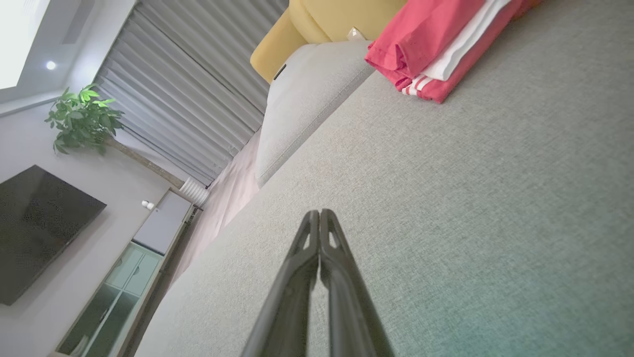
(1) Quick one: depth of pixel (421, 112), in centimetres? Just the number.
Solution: 22.7
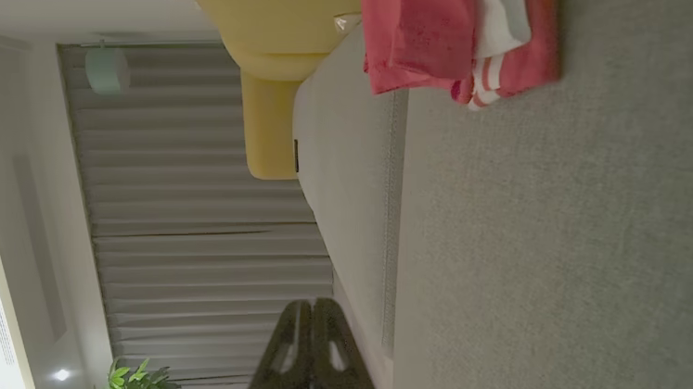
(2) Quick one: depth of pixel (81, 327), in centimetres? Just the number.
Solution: 381.4
